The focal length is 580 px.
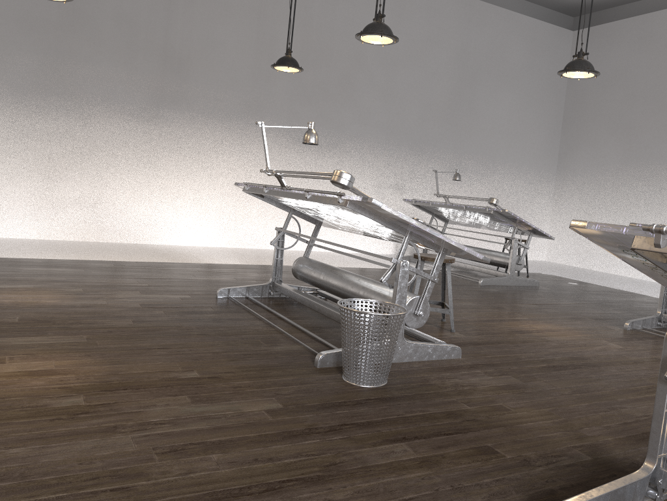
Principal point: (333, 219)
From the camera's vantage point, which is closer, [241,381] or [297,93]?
[241,381]

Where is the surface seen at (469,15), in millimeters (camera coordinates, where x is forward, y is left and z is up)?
(9635, -2268, 3408)

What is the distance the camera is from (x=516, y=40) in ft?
33.4

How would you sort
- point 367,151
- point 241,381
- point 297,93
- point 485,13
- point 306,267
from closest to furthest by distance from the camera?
1. point 241,381
2. point 306,267
3. point 297,93
4. point 367,151
5. point 485,13

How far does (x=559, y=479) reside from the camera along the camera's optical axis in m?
2.03

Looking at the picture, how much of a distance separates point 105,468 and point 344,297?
2345mm

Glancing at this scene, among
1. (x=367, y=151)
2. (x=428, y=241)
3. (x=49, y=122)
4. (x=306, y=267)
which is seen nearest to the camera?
(x=428, y=241)

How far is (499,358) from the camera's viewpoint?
357 centimetres

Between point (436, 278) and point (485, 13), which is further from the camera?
point (485, 13)

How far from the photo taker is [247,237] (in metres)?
8.12

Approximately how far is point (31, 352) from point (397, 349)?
1.87 metres

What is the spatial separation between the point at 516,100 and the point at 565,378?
791 cm

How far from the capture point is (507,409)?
8.77ft

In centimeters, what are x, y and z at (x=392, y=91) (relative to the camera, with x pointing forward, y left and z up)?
(904, -92, 202)

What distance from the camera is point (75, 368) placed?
2633 millimetres

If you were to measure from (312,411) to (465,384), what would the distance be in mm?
956

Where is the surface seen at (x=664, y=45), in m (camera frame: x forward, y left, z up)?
(9.28, -5.33, 2.80)

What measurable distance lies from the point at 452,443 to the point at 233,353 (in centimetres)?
133

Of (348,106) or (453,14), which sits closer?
(348,106)

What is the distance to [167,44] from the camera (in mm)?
7355

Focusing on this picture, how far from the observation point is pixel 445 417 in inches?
98.5

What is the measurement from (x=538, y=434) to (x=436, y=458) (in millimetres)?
585

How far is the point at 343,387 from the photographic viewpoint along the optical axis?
2.74 metres
